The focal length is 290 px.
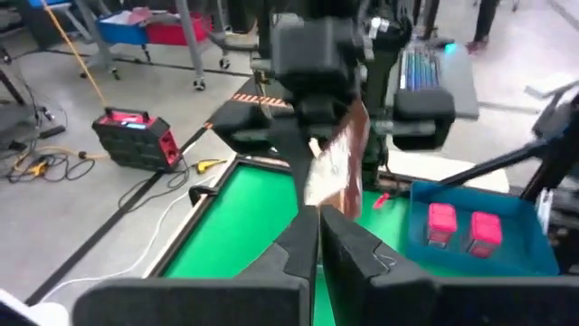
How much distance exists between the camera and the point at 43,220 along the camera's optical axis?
1880mm

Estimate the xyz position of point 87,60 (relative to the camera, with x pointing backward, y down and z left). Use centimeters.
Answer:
(-371.7, -135.3, 262.5)

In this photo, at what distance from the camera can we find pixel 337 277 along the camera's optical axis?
3.10 inches

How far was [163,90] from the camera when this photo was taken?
3.19 metres

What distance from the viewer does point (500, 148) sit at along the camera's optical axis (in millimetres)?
2207

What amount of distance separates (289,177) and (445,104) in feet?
2.10

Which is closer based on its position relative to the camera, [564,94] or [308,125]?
[308,125]

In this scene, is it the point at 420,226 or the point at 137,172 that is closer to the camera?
the point at 420,226

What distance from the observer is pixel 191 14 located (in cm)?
293.9

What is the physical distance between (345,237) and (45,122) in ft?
11.84

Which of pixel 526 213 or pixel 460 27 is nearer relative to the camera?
pixel 526 213

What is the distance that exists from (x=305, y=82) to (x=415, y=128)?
9.1 centimetres

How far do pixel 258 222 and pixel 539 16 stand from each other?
5699mm

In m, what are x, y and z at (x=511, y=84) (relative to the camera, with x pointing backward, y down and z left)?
(-2.902, -0.812, -2.194)

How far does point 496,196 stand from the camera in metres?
0.65

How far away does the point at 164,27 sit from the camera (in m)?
2.91

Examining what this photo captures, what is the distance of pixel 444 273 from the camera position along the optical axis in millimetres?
587

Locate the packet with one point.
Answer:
(336, 167)
